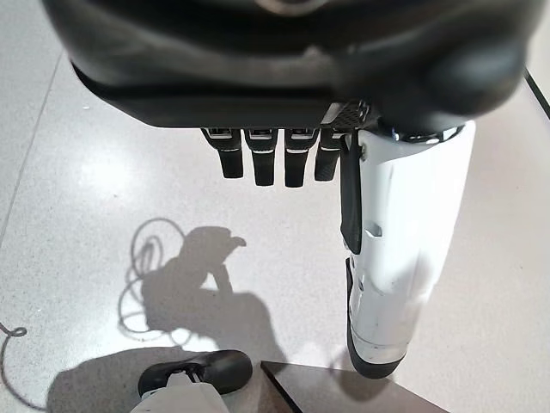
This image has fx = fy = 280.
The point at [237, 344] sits 51.0 cm from the camera.
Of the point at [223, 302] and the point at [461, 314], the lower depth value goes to the point at [223, 302].
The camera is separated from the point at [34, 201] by 47.8 cm.
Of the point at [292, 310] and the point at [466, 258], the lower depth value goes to the point at [292, 310].
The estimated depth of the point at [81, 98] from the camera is 57.0 cm.
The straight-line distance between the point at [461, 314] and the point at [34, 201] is 98.8 cm.
